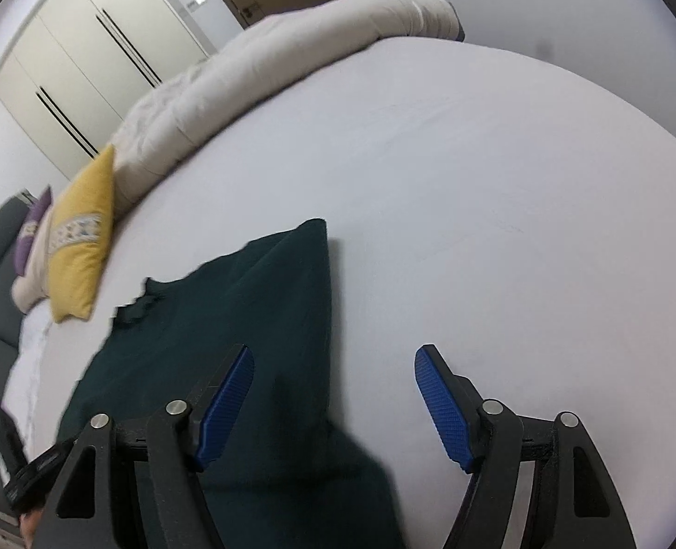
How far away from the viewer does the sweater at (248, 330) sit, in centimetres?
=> Roughly 18.9 cm from the viewpoint.
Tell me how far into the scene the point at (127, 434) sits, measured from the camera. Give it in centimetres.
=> It's roughly 6.2 cm from the lens.
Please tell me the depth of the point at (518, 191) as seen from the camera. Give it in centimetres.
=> Its depth is about 16.8 cm.
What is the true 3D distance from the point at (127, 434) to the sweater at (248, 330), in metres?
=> Just about 0.128 m.
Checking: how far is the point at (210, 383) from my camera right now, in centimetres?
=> 8.7 cm or so.
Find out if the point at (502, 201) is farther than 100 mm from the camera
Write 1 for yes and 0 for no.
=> 1
